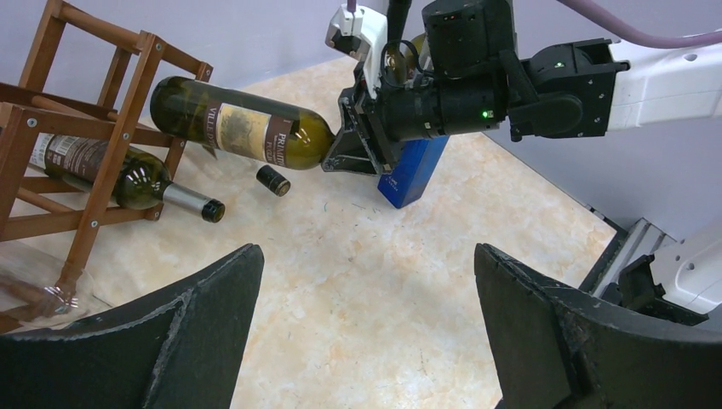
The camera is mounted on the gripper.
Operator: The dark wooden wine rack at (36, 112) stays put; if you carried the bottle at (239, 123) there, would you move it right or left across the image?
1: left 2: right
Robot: 1: left
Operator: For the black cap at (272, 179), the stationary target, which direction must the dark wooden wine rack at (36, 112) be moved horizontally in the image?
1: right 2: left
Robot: 1: right
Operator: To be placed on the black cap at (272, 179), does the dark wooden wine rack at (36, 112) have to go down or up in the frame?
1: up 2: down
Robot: 2: down
